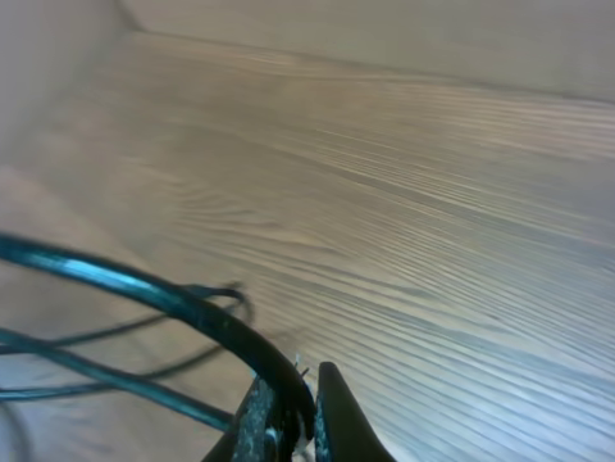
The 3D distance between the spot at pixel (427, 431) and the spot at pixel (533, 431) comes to 75 mm.
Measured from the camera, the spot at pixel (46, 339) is 518 mm away.
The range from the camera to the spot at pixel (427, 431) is 320 mm.
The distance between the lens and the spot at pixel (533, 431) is 296 mm.
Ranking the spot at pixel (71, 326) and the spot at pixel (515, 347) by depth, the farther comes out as the spot at pixel (71, 326).
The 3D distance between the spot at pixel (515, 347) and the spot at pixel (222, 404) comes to 264 mm.
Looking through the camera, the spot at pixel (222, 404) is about 392 mm away.
